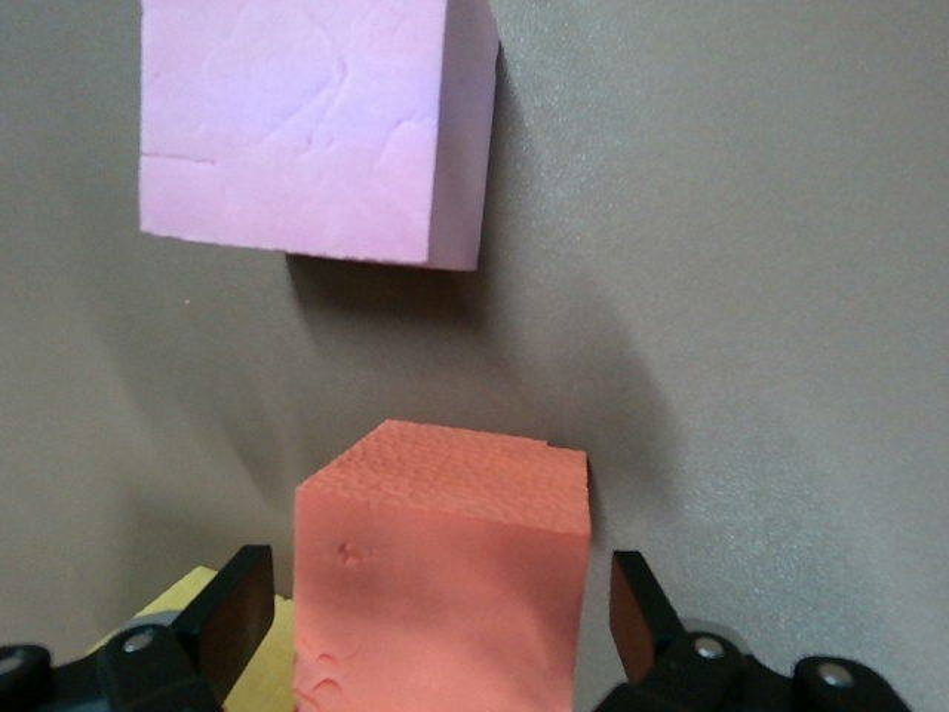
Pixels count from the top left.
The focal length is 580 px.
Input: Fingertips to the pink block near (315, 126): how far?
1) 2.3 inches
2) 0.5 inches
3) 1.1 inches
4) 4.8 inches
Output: 4)
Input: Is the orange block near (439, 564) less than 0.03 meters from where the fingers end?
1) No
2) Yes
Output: 1)
